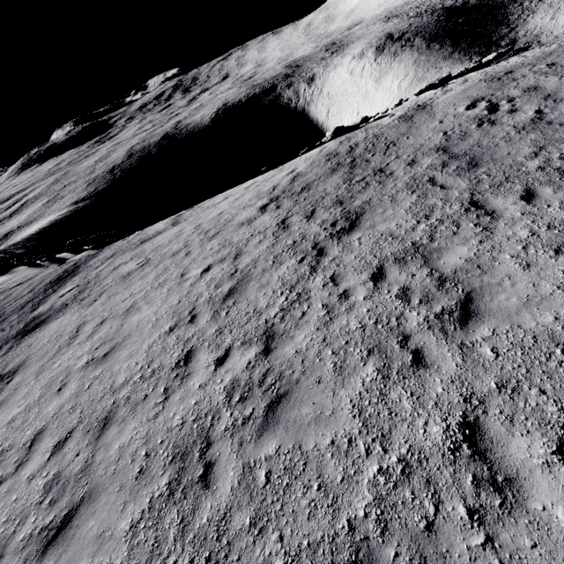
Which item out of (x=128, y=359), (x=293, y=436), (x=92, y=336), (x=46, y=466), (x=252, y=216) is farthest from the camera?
(x=252, y=216)

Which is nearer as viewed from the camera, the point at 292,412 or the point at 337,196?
the point at 292,412

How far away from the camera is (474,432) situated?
12.7ft

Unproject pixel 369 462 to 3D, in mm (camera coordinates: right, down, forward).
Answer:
(1263, 2596, 4062)

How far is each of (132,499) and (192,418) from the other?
1520 millimetres

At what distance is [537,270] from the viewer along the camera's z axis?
5.29 metres

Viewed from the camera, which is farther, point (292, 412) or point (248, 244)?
point (248, 244)

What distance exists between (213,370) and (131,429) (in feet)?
6.69

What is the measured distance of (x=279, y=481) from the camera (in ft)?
14.1

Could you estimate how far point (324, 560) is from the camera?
349cm

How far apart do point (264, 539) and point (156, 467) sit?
246cm

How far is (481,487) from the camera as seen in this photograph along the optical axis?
3463 mm

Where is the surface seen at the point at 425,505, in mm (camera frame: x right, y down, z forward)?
(1793, 2797, 3531)

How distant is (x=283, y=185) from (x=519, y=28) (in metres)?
74.3

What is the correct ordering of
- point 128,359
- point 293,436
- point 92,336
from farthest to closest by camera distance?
1. point 92,336
2. point 128,359
3. point 293,436

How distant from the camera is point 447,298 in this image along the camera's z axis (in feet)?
18.2

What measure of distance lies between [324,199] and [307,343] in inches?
248

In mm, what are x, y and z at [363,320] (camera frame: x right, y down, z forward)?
(1702, 800, 5887)

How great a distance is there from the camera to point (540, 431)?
12.0 feet

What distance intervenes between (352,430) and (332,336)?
1.88 m

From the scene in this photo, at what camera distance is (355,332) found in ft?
18.8

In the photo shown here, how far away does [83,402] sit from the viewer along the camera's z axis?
7148 mm
